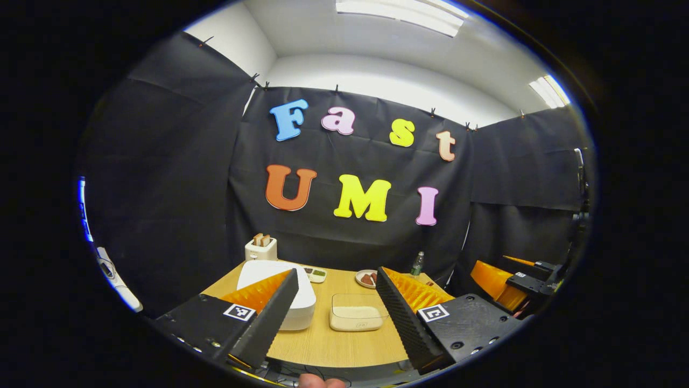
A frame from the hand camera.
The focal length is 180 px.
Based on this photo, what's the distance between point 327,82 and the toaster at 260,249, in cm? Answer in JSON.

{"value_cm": 130.0}

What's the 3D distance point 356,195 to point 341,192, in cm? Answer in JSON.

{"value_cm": 9.1}

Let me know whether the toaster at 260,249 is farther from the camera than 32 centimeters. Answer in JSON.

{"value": true}

